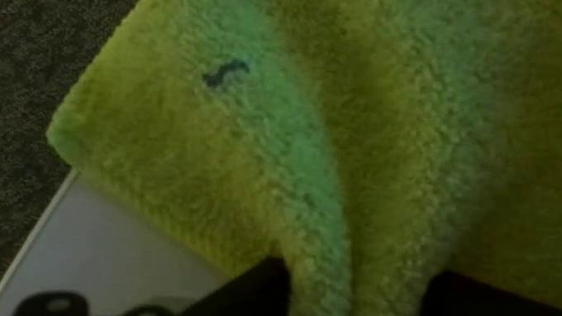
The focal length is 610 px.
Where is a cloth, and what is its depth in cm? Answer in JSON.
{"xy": [409, 88], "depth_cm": 14.9}
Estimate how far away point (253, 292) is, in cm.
13.7
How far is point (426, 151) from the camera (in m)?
0.148
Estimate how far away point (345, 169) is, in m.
0.158
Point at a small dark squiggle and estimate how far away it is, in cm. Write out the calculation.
Location: (215, 79)
Edges: (205, 83), (245, 63)
Size in the image = sqrt((245 - 205)**2 + (83 - 63)**2) = 45 px
Real size ~ 1.1 cm
Depth = focal length * real size / size in the image = 610 * 1.1 / 45 = 14.9 cm
